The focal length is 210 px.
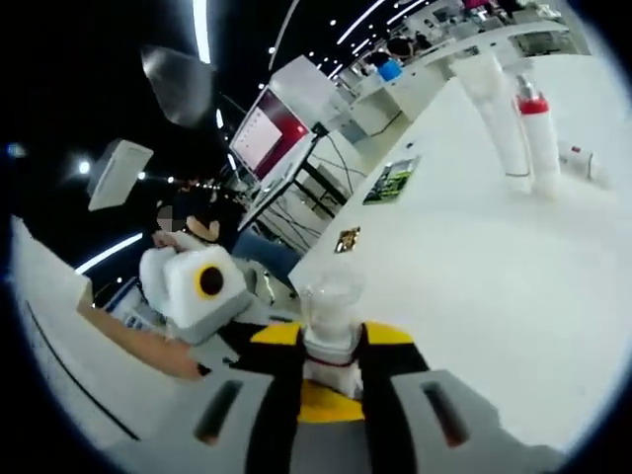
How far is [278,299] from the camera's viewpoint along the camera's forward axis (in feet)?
7.03

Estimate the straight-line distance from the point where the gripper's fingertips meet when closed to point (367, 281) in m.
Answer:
0.20

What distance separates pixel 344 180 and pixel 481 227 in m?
2.00

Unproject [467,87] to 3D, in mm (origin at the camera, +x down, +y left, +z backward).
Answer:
(-158, -150, -146)

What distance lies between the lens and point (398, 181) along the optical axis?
452 mm

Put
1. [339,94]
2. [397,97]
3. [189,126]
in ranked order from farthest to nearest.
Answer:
[339,94], [397,97], [189,126]

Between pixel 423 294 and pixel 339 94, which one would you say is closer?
pixel 423 294

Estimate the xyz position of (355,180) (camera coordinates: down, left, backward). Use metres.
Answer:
(-0.559, -0.268, -2.187)

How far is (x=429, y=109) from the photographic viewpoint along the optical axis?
0.62 metres

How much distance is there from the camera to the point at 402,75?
6.982 ft

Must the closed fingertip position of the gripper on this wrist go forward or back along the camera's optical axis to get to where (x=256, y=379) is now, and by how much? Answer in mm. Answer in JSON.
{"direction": "back", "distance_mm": 75}

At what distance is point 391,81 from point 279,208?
94.17 inches

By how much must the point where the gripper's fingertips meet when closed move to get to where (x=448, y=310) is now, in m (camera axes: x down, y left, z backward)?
(0.034, -0.122, -0.067)

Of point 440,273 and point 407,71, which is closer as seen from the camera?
point 440,273

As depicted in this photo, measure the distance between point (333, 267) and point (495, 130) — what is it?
37.1 cm

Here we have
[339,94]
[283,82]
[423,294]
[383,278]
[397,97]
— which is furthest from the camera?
[283,82]

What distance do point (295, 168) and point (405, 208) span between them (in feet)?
0.94

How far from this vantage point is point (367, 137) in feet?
13.05

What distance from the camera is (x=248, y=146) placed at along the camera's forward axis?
2.411 ft

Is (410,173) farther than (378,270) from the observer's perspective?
Yes

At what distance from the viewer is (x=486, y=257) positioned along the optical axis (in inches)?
7.67

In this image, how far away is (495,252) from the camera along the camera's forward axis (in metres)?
0.19

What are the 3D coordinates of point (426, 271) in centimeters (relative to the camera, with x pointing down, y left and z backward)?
(5.3, -12.9, -25.5)

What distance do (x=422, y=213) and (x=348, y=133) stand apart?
14.719 ft

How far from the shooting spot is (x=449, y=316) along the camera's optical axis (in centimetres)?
18.8

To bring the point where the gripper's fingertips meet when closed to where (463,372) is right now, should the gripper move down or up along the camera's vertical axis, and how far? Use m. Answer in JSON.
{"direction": "down", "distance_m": 0.081}

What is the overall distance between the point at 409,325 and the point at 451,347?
64 mm
